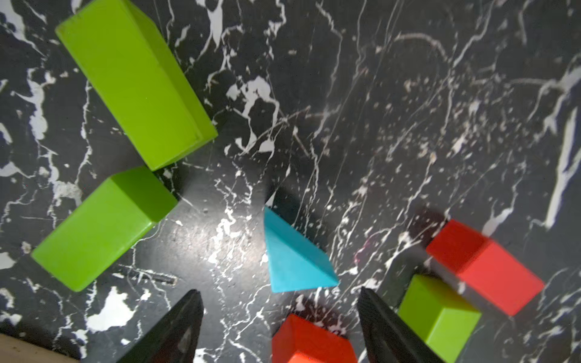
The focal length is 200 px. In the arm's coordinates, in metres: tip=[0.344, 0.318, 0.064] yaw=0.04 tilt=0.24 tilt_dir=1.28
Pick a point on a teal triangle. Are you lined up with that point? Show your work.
Teal triangle: pixel (299, 265)
Spot straight below the gripper: (282, 272)
Offset right in the image ≈ 0.009 m
Offset up in the image ≈ 0.005 m
Image right, in the arm's axes = (cos(yaw), sin(yaw)) = (cos(0.04), sin(0.04)) = (0.999, 0.040)
Image up, in the arm's axes = (-sin(yaw), cos(yaw)) = (-0.040, 0.999)
Move = offset right × image right + offset up × image up = 0.009 × (0.999, 0.040) + 0.005 × (-0.040, 0.999) = (0.009, 0.005) m
Target = tip + move = (0.344, 0.318) + (0.009, 0.005) = (0.353, 0.323) m
Length of the move = √(0.009² + 0.005²) = 0.010 m
Lined up (within 0.02 m)? 0.010 < 0.02, so yes
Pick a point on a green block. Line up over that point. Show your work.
Green block: pixel (132, 201)
Spot straight below the gripper: (282, 272)
Offset right in the image ≈ -0.073 m
Offset up in the image ≈ 0.041 m
Image right, in the arm's axes = (cos(yaw), sin(yaw)) = (cos(0.04), sin(0.04)) = (0.999, 0.040)
Image up, in the arm's axes = (-sin(yaw), cos(yaw)) = (-0.040, 0.999)
Move = offset right × image right + offset up × image up = -0.073 × (0.999, 0.040) + 0.041 × (-0.040, 0.999) = (-0.075, 0.038) m
Target = tip + move = (0.344, 0.318) + (-0.075, 0.038) = (0.269, 0.356) m
Length of the move = √((-0.075)² + 0.038²) = 0.084 m
Lined up before the move (within 0.02 m)? 0.084 ≥ 0.02, so no
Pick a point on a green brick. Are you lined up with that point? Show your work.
Green brick: pixel (442, 318)
Spot straight below the gripper: (282, 272)
Offset right in the image ≈ 0.105 m
Offset up in the image ≈ -0.038 m
Image right, in the arm's axes = (cos(yaw), sin(yaw)) = (cos(0.04), sin(0.04)) = (0.999, 0.040)
Image up, in the arm's axes = (-sin(yaw), cos(yaw)) = (-0.040, 0.999)
Move = offset right × image right + offset up × image up = 0.105 × (0.999, 0.040) + (-0.038) × (-0.040, 0.999) = (0.106, -0.034) m
Target = tip + move = (0.344, 0.318) + (0.106, -0.034) = (0.450, 0.284) m
Length of the move = √(0.106² + (-0.034)²) = 0.111 m
Lined up (within 0.02 m)? 0.111 ≥ 0.02, so no
